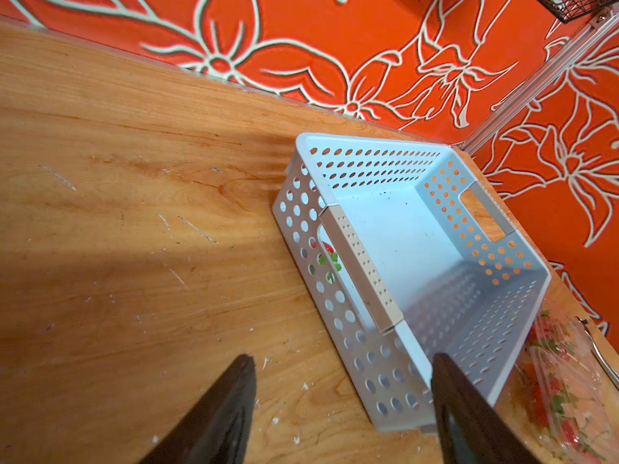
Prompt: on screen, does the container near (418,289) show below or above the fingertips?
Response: Above

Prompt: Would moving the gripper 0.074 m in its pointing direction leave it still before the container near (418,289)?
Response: Yes

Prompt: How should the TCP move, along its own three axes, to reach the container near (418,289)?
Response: Right 0.085 m, down 0.126 m, forward 0.176 m

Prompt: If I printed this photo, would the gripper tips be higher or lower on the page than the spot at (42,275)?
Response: Lower

